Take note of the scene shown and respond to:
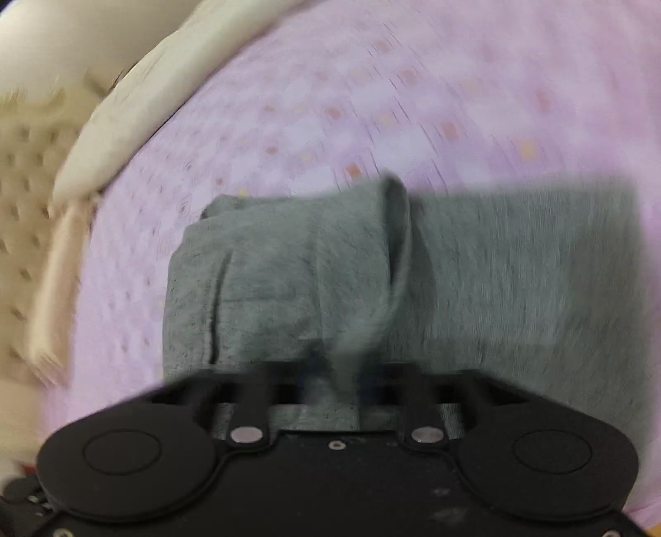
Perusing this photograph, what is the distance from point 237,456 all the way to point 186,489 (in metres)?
0.013

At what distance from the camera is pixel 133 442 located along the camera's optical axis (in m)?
0.044

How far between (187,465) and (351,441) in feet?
0.109

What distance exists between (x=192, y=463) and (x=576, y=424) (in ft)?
0.268

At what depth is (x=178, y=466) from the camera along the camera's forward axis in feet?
0.138

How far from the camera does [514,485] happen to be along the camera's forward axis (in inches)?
1.55

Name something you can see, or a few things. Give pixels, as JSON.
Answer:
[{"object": "pants", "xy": [517, 269]}, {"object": "tufted headboard", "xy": [25, 174]}]

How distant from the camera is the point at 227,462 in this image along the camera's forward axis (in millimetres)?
46

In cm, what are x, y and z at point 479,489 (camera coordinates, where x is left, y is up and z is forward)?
(-2.3, -3.8, 3.9)

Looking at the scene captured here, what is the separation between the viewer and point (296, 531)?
33 millimetres

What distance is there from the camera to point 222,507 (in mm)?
36

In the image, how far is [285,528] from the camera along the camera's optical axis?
3.3 centimetres

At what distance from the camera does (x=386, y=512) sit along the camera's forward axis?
3.7 cm

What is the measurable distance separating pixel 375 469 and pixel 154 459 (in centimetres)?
4.3

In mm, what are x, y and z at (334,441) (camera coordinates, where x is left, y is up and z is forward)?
(2, -35, 55)
